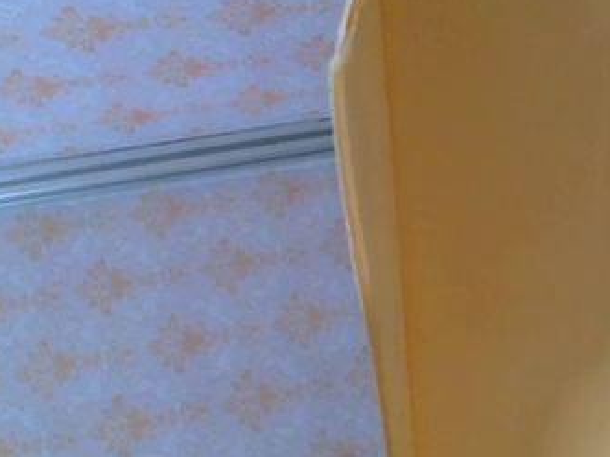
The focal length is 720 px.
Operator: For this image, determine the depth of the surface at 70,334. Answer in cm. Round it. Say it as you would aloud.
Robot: seventy-four centimetres
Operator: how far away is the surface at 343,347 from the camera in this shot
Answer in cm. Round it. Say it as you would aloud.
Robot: seventy-four centimetres
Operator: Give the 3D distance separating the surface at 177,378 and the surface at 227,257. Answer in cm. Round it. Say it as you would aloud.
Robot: thirteen centimetres
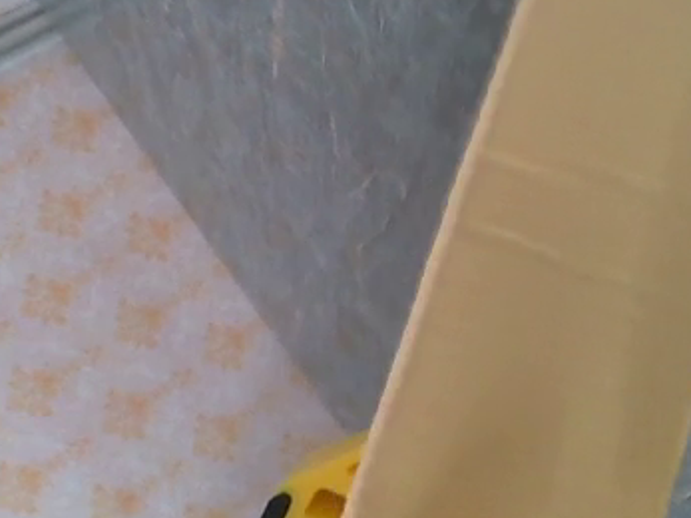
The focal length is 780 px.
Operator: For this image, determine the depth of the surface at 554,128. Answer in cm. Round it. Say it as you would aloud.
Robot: twelve centimetres
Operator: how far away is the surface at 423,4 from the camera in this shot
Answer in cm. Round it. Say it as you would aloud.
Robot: twenty-nine centimetres
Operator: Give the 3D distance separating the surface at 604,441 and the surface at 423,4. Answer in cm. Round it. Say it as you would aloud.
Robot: twenty-two centimetres
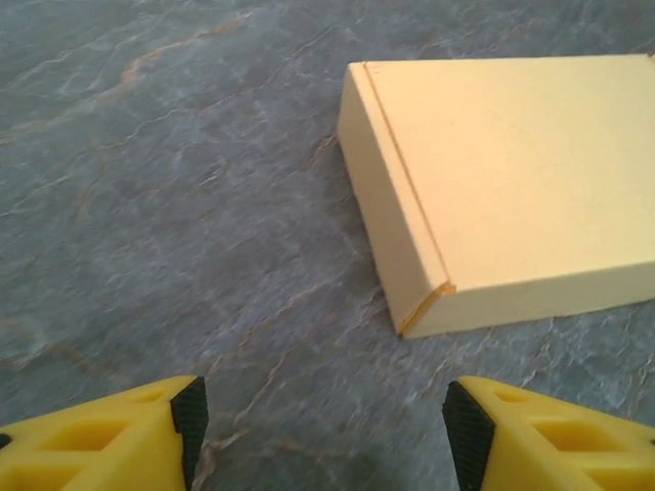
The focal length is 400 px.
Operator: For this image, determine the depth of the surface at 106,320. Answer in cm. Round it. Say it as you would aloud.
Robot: fourteen centimetres
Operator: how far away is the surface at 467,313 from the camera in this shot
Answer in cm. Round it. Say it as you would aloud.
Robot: thirteen centimetres
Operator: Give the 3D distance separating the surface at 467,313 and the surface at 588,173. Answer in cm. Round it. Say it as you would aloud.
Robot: seven centimetres
